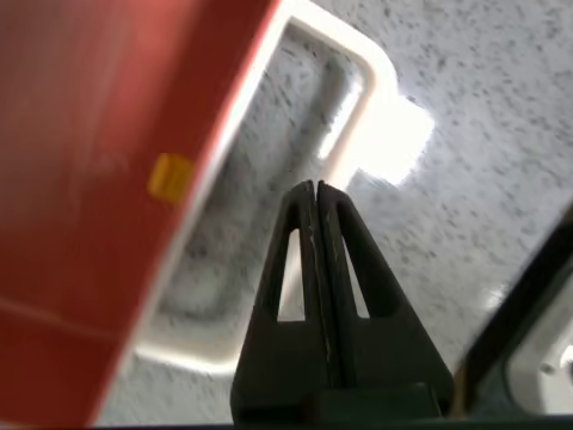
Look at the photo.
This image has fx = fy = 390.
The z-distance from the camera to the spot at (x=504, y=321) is 12.0 inches.
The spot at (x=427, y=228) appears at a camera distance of 7.9 inches.
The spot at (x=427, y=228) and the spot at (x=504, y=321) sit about 6.5 inches from each other.
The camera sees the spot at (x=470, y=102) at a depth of 7.2 inches.
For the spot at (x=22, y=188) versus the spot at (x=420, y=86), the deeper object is the spot at (x=420, y=86).
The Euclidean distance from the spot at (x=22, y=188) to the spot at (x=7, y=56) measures 1.9 inches.
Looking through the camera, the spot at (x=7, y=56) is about 5.5 inches away.
